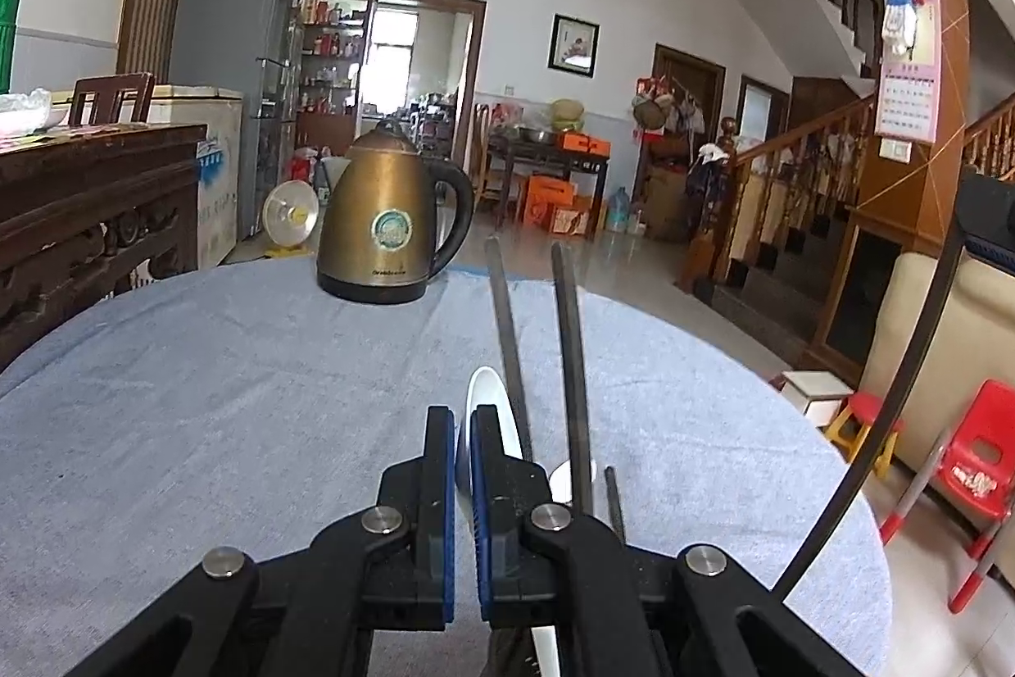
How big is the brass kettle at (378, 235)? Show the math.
Real size ≈ 22.3 cm
Opposite edges: (338, 297), (431, 157)
Apparent size = √((431 - 338)² + (297 - 157)²) = 168 px
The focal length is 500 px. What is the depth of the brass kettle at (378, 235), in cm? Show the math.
Distance from the camera = focal length × real size / apparent size = 500 × 22.3 / 168 = 66.4 cm
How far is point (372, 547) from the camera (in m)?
0.072
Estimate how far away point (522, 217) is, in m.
4.415
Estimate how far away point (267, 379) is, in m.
0.436
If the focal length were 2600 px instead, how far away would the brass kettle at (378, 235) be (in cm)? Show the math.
Distance from the camera = focal length × real size / apparent size = 2600 × 22.3 / 168 = 345.1 cm
